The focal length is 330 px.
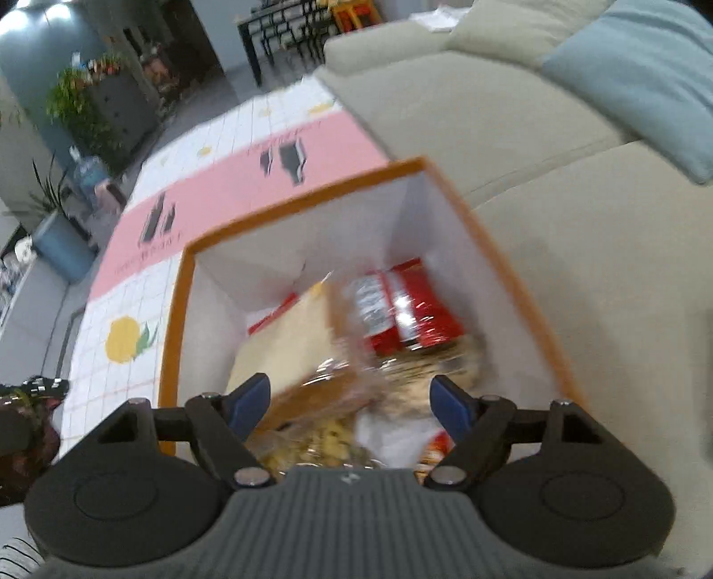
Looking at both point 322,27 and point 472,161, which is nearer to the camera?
point 472,161

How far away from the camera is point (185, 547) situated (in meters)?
0.035

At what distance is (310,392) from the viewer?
0.596 ft

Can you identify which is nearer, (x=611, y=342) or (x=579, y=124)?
(x=611, y=342)

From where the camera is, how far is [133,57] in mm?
2978

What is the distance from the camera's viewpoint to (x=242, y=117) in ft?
2.654

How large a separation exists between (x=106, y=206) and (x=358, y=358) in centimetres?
236.9

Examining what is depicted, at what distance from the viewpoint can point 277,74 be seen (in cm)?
282.9

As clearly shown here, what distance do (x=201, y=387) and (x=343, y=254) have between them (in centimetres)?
16.6

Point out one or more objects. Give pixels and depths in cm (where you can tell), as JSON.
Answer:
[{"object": "red packet", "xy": [410, 312], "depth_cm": 24.6}, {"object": "dark packet", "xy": [22, 428]}, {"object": "pale bread-like pack", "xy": [290, 343], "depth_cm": 22.0}]

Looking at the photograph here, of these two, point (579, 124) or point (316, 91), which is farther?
point (316, 91)

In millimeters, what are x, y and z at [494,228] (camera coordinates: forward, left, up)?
(337, -155, 79)

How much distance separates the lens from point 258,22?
2472 millimetres

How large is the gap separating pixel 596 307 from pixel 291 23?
13.572 ft

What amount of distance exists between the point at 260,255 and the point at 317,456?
6.83 inches

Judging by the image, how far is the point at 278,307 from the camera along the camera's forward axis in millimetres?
325

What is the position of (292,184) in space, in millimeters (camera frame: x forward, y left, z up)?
(493, 92, 181)

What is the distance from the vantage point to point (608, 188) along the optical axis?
31.3cm
